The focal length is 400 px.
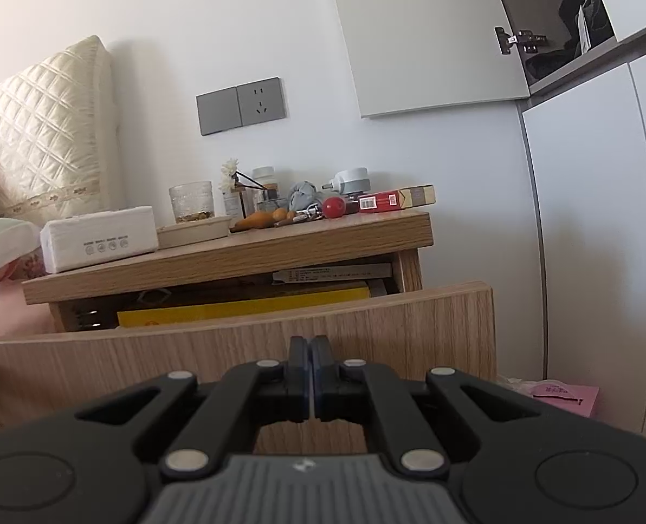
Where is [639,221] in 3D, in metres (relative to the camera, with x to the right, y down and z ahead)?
(0.417, -0.048, 0.407)

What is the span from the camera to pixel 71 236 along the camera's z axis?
37.8 cm

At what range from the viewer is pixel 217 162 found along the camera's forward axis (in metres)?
0.751

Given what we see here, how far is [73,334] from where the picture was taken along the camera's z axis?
0.571 ft

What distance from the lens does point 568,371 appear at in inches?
26.07

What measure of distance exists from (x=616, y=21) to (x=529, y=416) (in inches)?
20.39

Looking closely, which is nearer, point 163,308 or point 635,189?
point 163,308

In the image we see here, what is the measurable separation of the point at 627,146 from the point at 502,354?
0.511 meters

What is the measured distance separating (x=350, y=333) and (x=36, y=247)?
54.3 centimetres

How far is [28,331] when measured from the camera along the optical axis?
15.93 inches

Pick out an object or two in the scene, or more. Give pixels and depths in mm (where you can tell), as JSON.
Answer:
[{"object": "white tissue pack", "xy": [99, 238], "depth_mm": 402}, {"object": "yellow box", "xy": [245, 306]}, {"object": "red packet", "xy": [389, 199], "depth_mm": 431}, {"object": "wooden nightstand", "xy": [245, 249], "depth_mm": 304}, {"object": "pink box", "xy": [565, 393], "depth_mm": 545}, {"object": "red ball", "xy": [335, 207]}]

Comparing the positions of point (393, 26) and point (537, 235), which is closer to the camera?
point (393, 26)

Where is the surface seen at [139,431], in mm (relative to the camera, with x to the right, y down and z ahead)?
(-33, 31, 63)

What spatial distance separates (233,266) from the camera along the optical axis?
1.007 ft

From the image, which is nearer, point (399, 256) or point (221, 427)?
point (221, 427)

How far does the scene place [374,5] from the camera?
663 millimetres

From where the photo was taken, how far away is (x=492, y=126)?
708 millimetres

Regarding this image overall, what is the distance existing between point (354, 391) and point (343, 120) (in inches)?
27.46
